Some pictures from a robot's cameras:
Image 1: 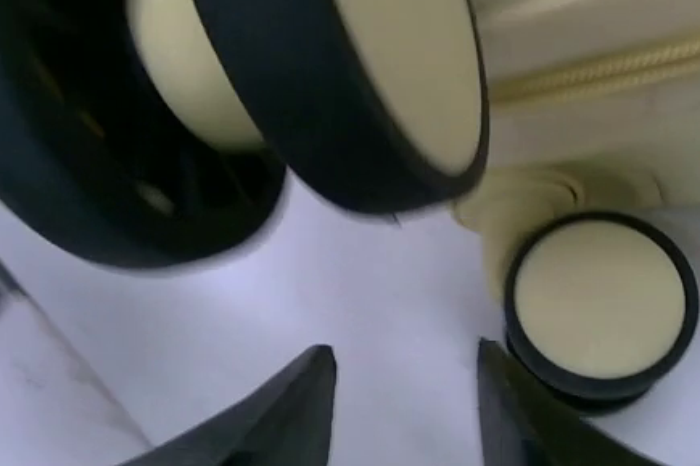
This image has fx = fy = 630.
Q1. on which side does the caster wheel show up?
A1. Left

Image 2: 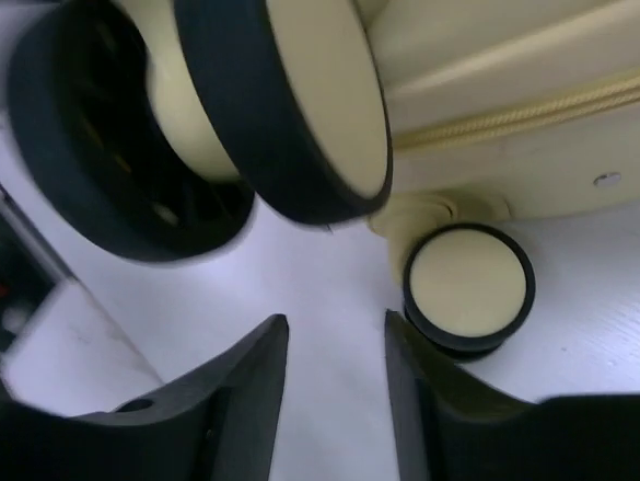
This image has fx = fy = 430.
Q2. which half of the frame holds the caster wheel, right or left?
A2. Left

